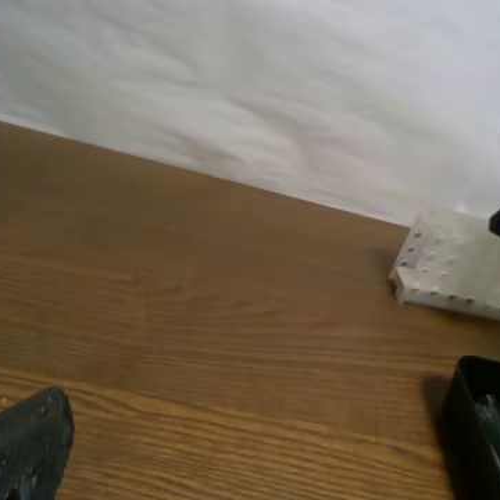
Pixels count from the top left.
Looking at the gripper, is the white perforated plastic rack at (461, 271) off to its left or its right? Use a full sentence.
Relative to the gripper, the white perforated plastic rack is on the right.

Along the tool's pointing axis, how far past the tip is the white perforated plastic rack? Use a full sentence.
Measured along the approach axis, the fingertips are short of the white perforated plastic rack by 35.1 cm.

